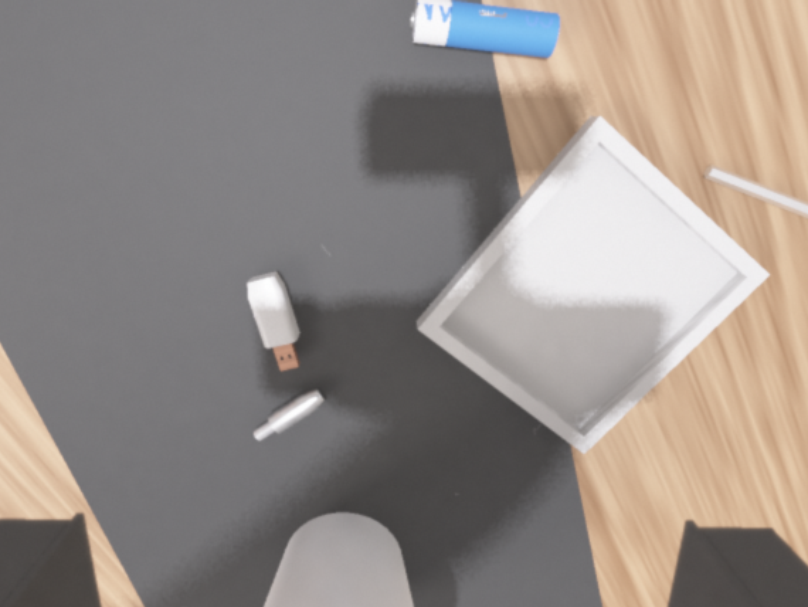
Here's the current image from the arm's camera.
<question>pointing at the battery: required horizontal and vertical move
A. 3.4 cm right; 10.0 cm down B. 3.4 cm left; 10.0 cm down C. 3.4 cm right; 10.0 cm up D. 3.4 cm left; 10.0 cm up</question>
<answer>C. 3.4 cm right; 10.0 cm up</answer>
<question>pointing at the tray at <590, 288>: required horizontal and vertical move
A. 8.6 cm left; 0.4 cm up B. 8.6 cm right; 0.4 cm up</question>
<answer>B. 8.6 cm right; 0.4 cm up</answer>
<question>pointing at the driver bit: required horizontal and vertical move
A. 15.2 cm left; 4.3 cm up B. 15.2 cm right; 4.3 cm up C. 15.2 cm right; 4.3 cm down D. 15.2 cm left; 4.3 cm down</question>
<answer>B. 15.2 cm right; 4.3 cm up</answer>
<question>How far across, left or right, is the plug at <291, 413> from the jaws?
A. 4.1 cm left B. 4.1 cm right</question>
<answer>A. 4.1 cm left</answer>
<question>How far forward until the jaws are level with the plug at <274, 318>?
A. 15.5 cm B. 25.5 cm C. 9.4 cm</question>
<answer>A. 15.5 cm</answer>
